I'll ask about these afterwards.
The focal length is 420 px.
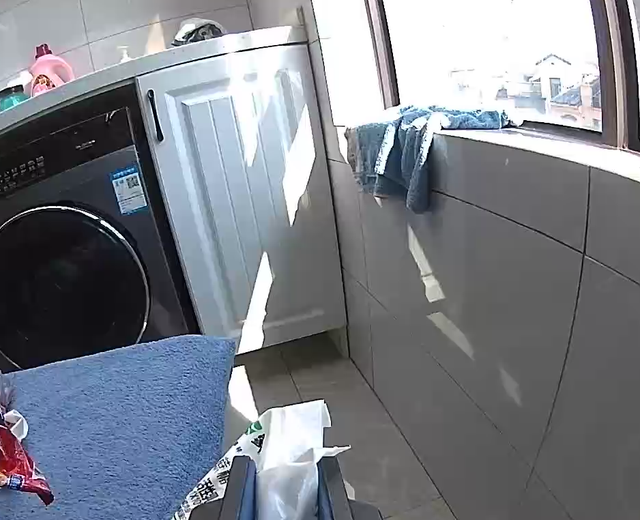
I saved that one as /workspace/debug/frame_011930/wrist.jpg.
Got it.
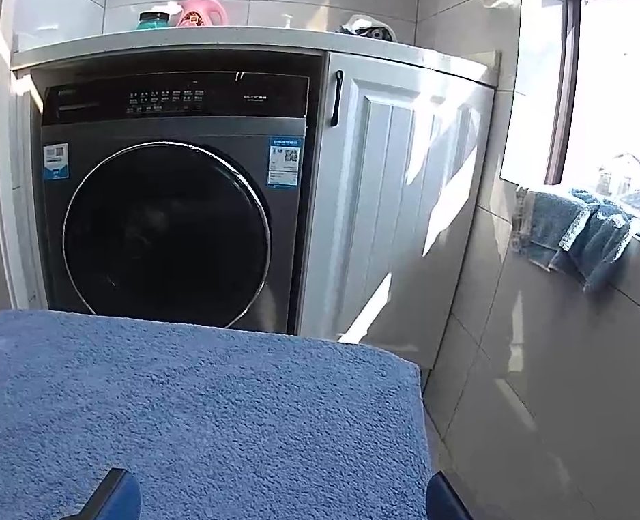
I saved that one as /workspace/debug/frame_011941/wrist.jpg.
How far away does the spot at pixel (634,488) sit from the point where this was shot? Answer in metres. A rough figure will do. That's 0.41 meters.
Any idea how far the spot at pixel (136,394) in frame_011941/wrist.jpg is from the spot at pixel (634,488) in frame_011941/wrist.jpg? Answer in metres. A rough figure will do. It comes to 0.67 meters.
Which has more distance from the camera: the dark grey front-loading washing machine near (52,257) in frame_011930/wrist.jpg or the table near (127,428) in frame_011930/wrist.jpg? Looks like the dark grey front-loading washing machine.
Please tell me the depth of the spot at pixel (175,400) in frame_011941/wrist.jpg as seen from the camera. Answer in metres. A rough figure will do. Somewhere near 0.37 meters.
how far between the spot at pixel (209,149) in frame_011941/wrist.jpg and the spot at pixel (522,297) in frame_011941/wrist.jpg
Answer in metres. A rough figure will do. Close to 0.70 meters.
